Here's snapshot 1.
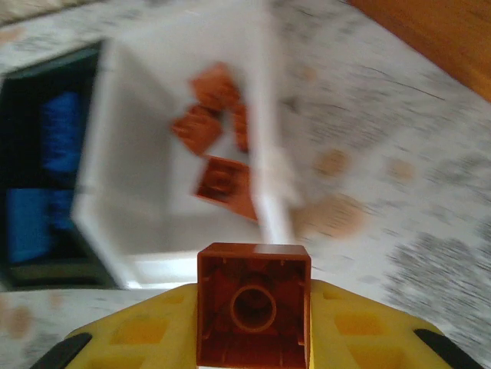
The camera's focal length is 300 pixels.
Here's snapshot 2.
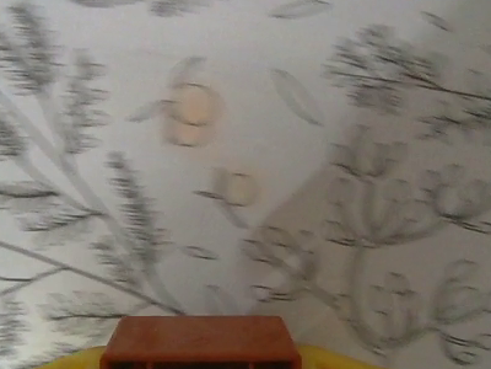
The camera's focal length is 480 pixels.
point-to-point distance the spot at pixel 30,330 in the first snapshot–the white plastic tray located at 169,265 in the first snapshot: 18.3 centimeters
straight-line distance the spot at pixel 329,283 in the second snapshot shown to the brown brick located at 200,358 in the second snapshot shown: 3.6 centimeters
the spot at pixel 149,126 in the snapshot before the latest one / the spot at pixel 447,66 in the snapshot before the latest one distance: 22.0 centimeters
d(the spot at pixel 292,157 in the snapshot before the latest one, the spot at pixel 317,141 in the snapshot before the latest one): 2.2 centimeters
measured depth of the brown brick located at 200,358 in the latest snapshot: 7.7 centimeters
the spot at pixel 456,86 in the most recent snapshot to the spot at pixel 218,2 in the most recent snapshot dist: 5.2 centimeters
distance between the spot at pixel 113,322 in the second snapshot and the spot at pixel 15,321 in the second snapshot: 2.2 centimeters
